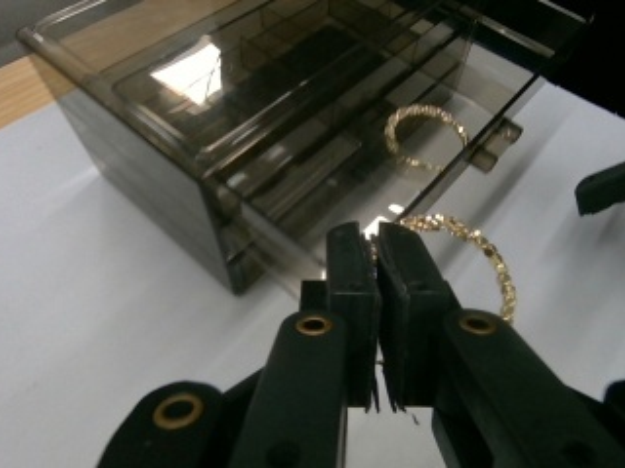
In camera coordinates, point (389,429) has a depth of 20.7 cm.
From the lens, point (350,240) is about 9.4 cm away.
Between point (532,437) and point (129,332), the object deeper in the scene is point (129,332).
Between point (278,133) and point (467,209), the object deeper in the scene is point (467,209).
The camera's distance to point (200,277) comes out to 24.7 cm.
